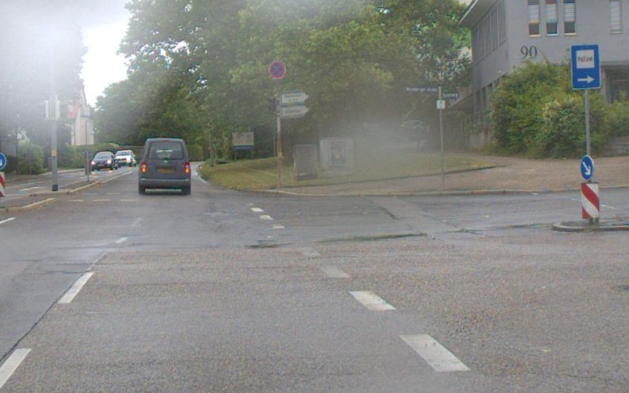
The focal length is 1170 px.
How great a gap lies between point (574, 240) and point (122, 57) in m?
48.0

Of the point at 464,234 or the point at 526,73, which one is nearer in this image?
the point at 464,234

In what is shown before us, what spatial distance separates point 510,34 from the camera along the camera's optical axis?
59.4 m

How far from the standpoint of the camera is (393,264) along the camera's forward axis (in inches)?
617

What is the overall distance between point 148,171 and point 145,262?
72.0 ft

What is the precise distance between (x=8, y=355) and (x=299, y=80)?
40.5 metres

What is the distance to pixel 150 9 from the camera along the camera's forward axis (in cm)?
5999

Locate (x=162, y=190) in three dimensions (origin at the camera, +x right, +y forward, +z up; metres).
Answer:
(-5.14, 39.31, 0.17)

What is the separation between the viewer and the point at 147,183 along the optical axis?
38276mm

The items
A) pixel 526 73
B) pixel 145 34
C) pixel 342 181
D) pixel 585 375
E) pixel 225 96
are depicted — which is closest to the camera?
pixel 585 375

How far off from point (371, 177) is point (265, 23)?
26.9 feet

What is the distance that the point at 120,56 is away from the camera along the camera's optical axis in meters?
64.0

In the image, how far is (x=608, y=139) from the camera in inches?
1889

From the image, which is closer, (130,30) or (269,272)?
(269,272)

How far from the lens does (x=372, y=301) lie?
39.7ft

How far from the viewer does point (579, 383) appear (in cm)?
792

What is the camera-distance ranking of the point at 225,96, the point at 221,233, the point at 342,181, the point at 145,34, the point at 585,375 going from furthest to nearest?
1. the point at 145,34
2. the point at 225,96
3. the point at 342,181
4. the point at 221,233
5. the point at 585,375

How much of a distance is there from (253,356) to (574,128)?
3965cm

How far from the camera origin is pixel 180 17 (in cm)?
6006

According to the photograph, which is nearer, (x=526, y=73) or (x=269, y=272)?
(x=269, y=272)

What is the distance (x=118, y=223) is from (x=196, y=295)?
13.6 meters

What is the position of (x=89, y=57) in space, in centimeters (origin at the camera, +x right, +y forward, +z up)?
(-1405, 7236, 832)

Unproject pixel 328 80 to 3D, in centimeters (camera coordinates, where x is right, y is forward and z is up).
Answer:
(59, 4868, 457)
